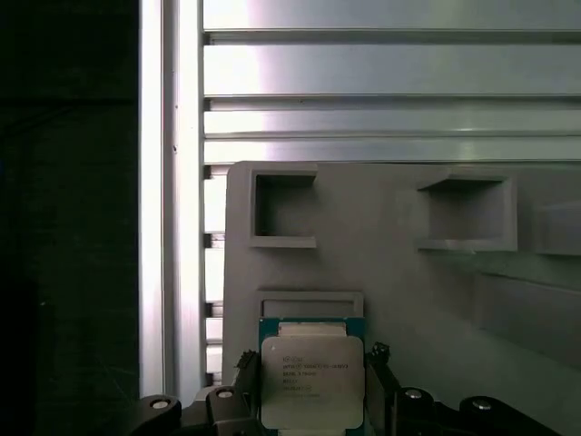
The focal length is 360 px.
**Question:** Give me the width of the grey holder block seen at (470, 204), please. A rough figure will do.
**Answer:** Around 5 cm, I'd say.

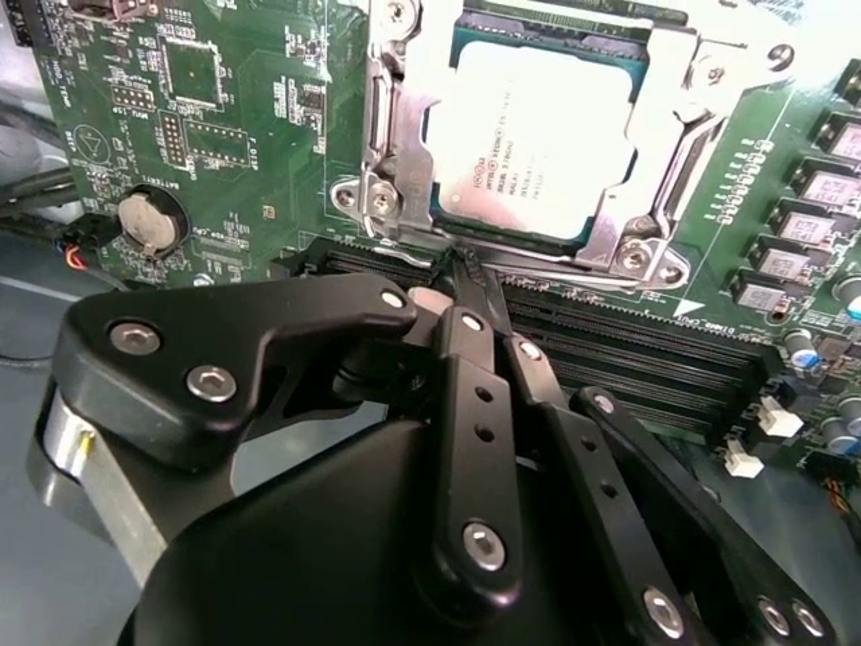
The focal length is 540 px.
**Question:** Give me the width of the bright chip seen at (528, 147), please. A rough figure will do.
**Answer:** Around 5 cm, I'd say.

